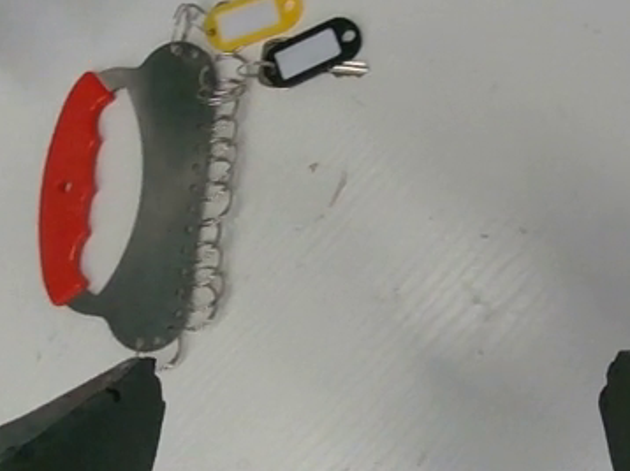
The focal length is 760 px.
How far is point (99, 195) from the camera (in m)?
0.380
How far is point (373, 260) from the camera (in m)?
0.346
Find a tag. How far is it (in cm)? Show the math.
Location: (254, 18)
Edge pixels: (207, 34), (301, 0)
Apparent span = √((301 - 207)² + (34 - 0)²) = 100 px
Real span ≈ 4.9 cm
Distance = focal length × real span / apparent span = 760 × 4.9 / 100 = 37.2 cm
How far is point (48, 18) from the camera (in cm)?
39.2
